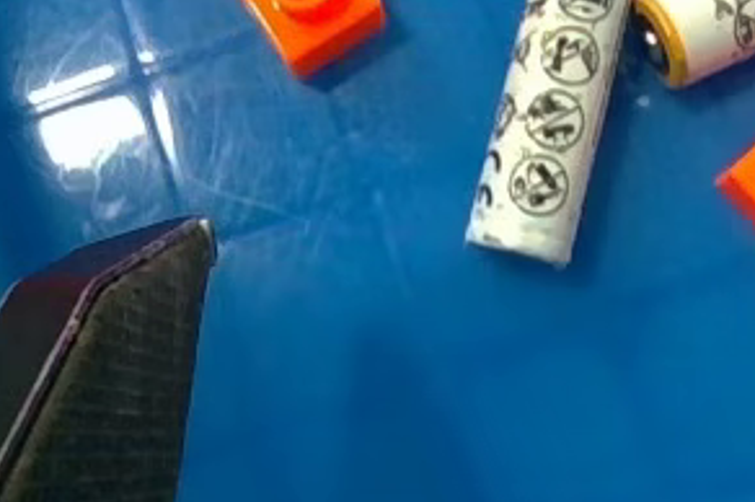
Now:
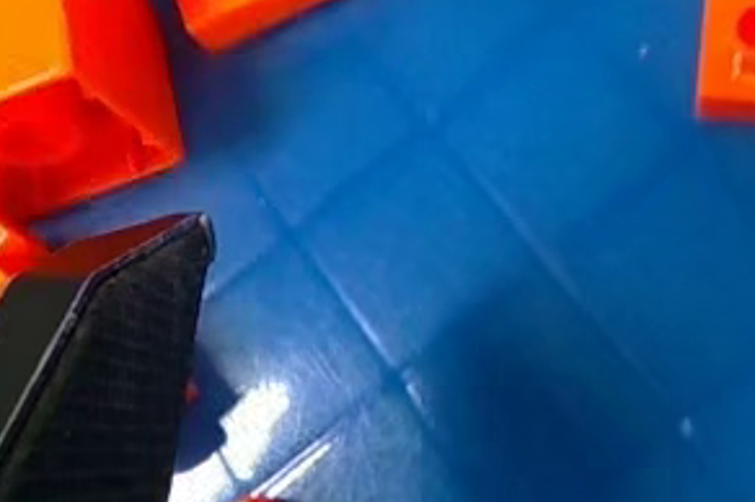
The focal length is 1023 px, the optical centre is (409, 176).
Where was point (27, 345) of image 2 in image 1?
on the gripper
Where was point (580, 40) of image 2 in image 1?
out of view
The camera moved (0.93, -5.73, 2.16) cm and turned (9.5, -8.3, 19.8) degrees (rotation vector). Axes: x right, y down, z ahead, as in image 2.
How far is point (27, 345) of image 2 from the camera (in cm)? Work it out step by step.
Same point in image 1: it moves with the camera, so can't triangulate
Estimated depth ≈ 7.0 cm
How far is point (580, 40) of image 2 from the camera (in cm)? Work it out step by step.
Same point in image 1: out of view, so can't triangulate
Estimated depth ≈ 13.8 cm
